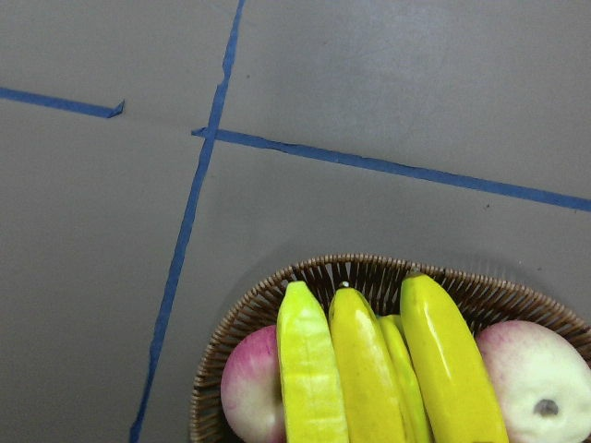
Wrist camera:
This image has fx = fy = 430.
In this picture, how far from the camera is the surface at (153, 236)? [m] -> 0.366
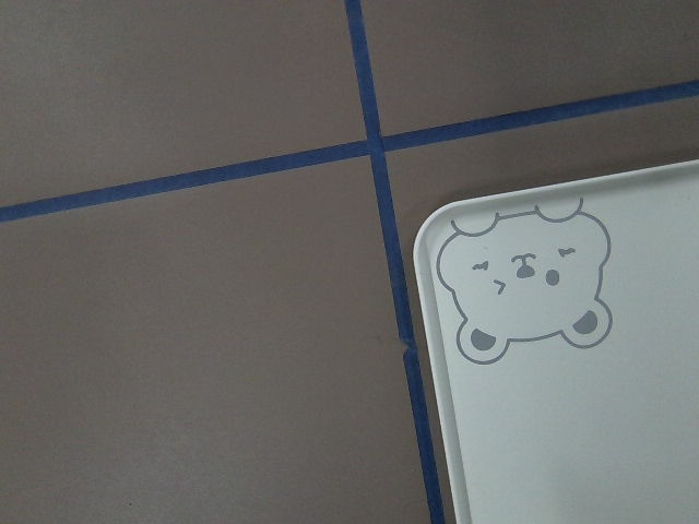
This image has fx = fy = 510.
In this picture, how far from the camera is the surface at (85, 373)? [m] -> 0.358
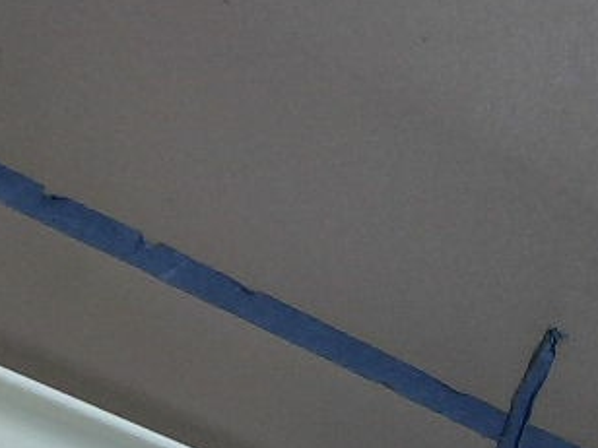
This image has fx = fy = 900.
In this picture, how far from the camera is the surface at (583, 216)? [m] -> 0.316
